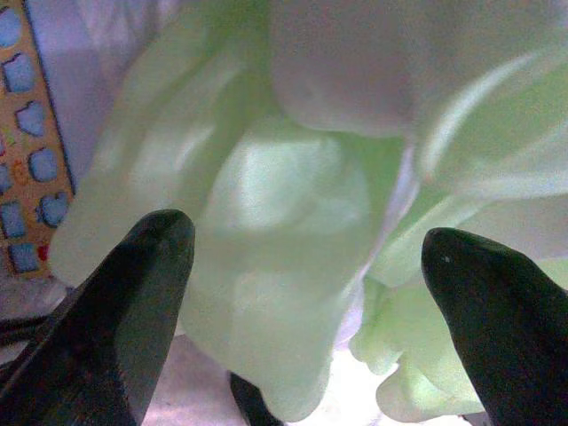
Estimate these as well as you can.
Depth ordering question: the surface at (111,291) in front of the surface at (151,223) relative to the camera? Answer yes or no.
yes

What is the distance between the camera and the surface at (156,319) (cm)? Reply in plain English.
Close to 7.5 centimetres.

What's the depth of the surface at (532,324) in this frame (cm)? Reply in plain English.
Roughly 6.2 centimetres.

